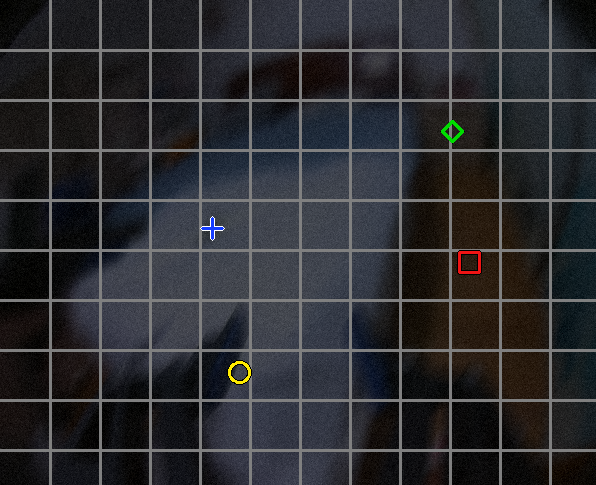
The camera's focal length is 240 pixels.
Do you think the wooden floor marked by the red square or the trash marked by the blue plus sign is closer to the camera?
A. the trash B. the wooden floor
A
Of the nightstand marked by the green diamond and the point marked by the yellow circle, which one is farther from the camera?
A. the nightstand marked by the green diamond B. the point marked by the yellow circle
A
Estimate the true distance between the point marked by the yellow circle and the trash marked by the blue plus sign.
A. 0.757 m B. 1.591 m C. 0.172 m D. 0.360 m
D
